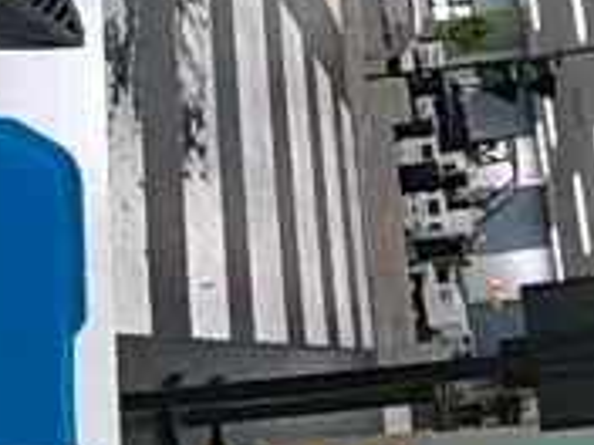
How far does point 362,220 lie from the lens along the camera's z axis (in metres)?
6.432

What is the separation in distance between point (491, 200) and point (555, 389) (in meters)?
5.352

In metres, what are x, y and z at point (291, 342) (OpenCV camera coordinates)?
(-0.021, 0.647, 3.943)

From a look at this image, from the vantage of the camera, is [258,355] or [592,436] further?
[258,355]

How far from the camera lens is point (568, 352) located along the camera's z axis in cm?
154.7

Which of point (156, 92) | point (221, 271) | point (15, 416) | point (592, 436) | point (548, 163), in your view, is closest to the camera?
point (15, 416)

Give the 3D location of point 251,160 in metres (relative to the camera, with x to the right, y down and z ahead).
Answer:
(-0.220, -0.309, 3.693)

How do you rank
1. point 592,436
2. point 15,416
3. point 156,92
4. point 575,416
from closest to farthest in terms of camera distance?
point 15,416
point 575,416
point 592,436
point 156,92

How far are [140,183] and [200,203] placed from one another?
1.646ft

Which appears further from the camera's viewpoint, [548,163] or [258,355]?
[548,163]

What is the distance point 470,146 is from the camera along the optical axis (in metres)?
6.809

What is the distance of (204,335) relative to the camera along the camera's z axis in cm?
284.4

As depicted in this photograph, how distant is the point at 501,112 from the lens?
6750 millimetres

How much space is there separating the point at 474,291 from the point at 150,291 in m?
4.774

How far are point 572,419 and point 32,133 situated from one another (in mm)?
1429

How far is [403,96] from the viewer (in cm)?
687.1

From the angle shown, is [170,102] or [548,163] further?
[548,163]

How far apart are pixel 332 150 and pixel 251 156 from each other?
1.957 meters

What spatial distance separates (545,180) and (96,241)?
254.07 inches

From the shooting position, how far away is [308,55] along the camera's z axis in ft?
17.000

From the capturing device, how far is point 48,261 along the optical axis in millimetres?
495

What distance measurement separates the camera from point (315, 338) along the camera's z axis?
14.479 feet

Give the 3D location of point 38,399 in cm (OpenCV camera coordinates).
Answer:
(-16.4, 11.4, 47.6)
